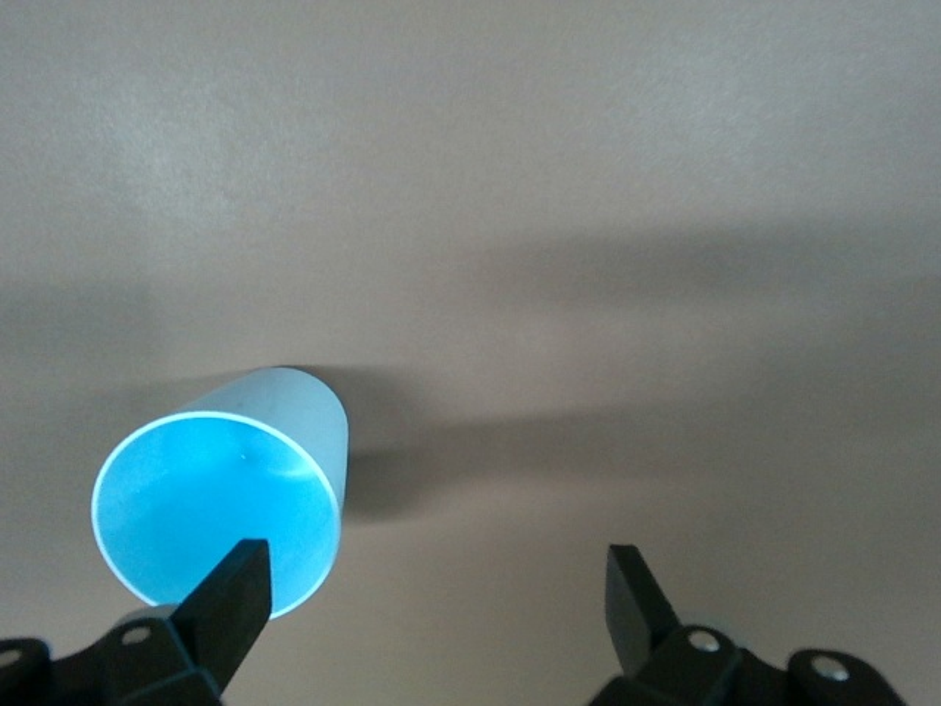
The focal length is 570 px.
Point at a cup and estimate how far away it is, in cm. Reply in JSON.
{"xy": [243, 464], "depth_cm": 25.7}
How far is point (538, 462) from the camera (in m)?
0.271
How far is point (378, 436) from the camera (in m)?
0.262
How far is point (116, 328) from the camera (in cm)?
24.3
